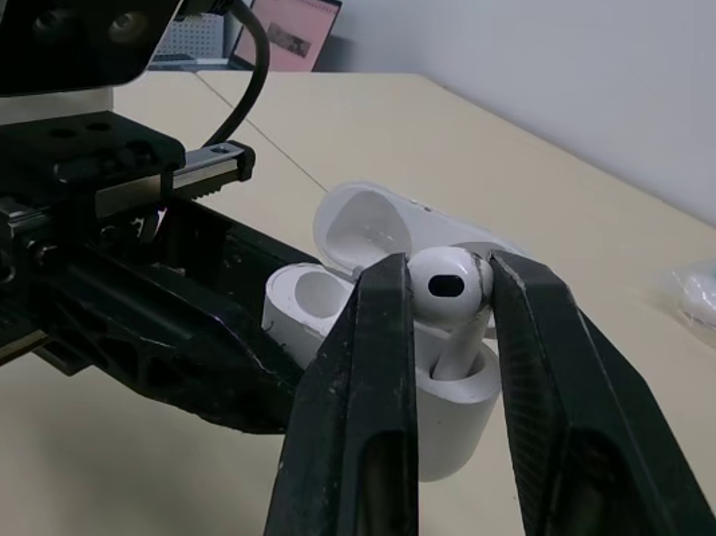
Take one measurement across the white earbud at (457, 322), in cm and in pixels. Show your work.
Real size: about 2.5 cm
Endpoints: (447, 248), (465, 376)
Apparent size = sqrt((465 - 447)^2 + (376 - 248)^2) = 129 px
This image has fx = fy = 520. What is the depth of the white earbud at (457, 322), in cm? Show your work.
Depth = focal length * real size / apparent size = 520 * 2.5 / 129 = 10.1 cm
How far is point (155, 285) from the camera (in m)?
0.106
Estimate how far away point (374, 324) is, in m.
0.073
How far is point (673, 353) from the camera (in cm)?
37.4
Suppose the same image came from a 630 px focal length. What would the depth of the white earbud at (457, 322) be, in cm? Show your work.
Depth = focal length * real size / apparent size = 630 * 2.5 / 129 = 12.2 cm
